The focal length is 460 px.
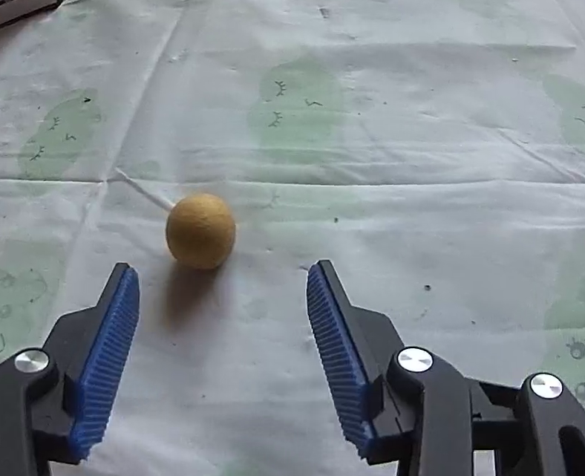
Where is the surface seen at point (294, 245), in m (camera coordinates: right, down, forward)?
(0.001, 0.003, 0.166)

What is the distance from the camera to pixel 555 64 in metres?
0.206

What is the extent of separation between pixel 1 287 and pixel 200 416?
0.103m

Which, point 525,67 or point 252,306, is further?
point 525,67

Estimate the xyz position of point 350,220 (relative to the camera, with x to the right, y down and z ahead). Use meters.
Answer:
(0.021, -0.006, 0.170)

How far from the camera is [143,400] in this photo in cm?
13.7

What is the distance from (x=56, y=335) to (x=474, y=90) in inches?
7.92

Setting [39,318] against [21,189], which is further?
[21,189]

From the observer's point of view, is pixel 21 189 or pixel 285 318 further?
pixel 21 189

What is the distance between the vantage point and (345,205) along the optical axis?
0.568ft

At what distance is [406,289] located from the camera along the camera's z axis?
0.152 meters

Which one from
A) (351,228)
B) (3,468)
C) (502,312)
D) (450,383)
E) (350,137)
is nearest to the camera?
(3,468)

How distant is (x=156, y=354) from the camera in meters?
0.146

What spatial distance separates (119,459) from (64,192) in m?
0.123

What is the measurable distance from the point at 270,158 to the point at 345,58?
7.7 centimetres

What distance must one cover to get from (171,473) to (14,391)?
0.074m

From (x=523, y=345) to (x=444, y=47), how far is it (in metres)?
0.160

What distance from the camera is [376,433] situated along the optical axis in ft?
0.239

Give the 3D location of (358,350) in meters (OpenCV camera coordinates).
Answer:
(0.014, 0.023, 0.089)

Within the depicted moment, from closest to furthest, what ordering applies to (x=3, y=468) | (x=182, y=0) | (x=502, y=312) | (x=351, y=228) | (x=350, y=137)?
1. (x=3, y=468)
2. (x=502, y=312)
3. (x=351, y=228)
4. (x=350, y=137)
5. (x=182, y=0)

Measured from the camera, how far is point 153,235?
173mm

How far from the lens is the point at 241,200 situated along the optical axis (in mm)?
179

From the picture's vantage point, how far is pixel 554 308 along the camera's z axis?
0.140 metres
